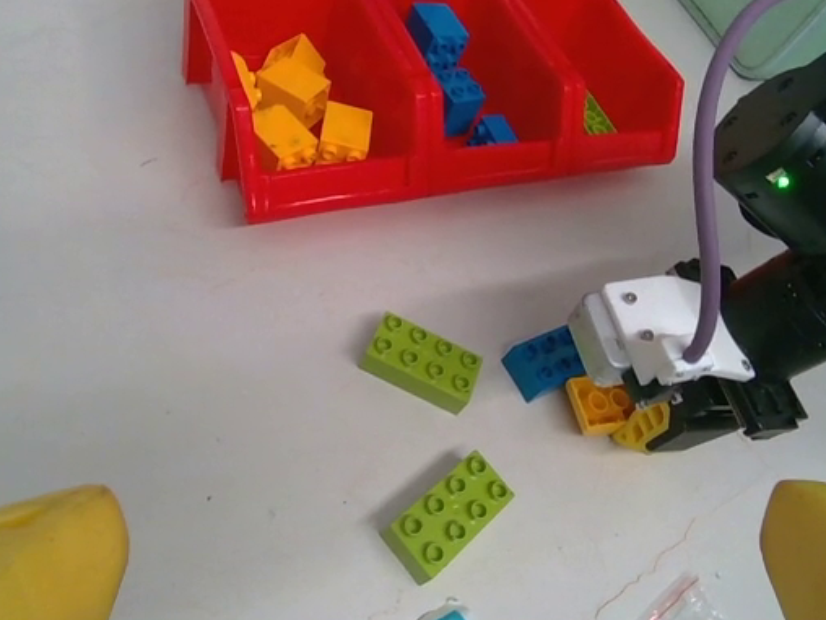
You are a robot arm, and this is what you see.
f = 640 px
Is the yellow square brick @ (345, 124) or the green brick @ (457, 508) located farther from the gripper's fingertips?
yellow square brick
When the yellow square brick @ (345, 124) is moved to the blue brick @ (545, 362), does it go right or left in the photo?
right
